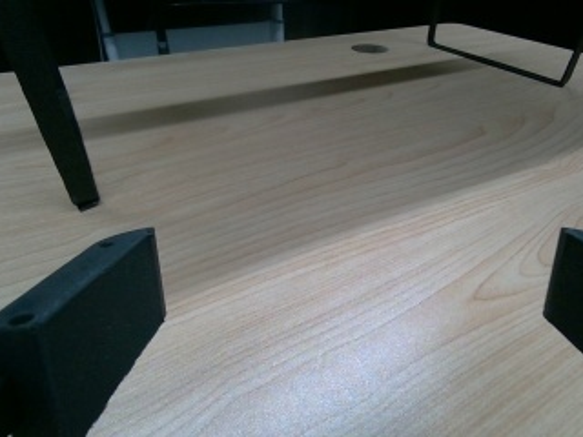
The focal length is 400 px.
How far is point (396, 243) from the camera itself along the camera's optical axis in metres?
0.238

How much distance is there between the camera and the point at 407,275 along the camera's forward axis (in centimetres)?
21.5

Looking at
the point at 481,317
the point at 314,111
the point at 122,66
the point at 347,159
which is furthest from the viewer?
the point at 122,66

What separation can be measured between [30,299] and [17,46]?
217mm

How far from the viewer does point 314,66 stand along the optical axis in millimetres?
574

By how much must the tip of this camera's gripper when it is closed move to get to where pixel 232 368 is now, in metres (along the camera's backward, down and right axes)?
(-0.057, 0.056, -0.041)

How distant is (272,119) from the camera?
404 mm

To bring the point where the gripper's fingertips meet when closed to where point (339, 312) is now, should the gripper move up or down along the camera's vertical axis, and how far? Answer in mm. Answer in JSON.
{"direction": "down", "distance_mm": 39}

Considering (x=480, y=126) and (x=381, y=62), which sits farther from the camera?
(x=381, y=62)

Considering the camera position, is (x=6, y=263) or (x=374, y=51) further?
(x=374, y=51)

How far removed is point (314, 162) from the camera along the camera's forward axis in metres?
0.325

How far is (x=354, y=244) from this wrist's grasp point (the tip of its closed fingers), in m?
0.127

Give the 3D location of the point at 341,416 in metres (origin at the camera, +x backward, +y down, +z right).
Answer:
(-0.153, 0.077, 0.020)

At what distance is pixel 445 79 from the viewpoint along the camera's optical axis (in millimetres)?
534

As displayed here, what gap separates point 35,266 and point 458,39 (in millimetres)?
814

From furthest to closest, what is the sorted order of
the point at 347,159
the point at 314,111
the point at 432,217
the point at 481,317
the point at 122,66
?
the point at 122,66 → the point at 314,111 → the point at 347,159 → the point at 432,217 → the point at 481,317

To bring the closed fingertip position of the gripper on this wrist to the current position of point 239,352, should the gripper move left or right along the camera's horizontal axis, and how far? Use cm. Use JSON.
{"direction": "left", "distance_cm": 3.9}

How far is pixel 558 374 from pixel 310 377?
0.356ft

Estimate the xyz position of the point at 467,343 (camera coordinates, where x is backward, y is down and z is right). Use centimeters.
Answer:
(-17.8, 5.8, 8.2)

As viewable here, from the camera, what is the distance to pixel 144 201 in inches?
10.94

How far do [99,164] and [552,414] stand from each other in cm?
33.0

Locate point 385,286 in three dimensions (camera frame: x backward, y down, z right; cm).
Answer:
(-20.8, 3.6, 5.0)

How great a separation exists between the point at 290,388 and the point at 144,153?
24.7 centimetres

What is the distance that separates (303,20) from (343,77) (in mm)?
1472

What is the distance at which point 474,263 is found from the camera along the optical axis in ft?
0.733

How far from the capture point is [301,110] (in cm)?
42.4

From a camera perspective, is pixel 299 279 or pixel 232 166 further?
pixel 232 166
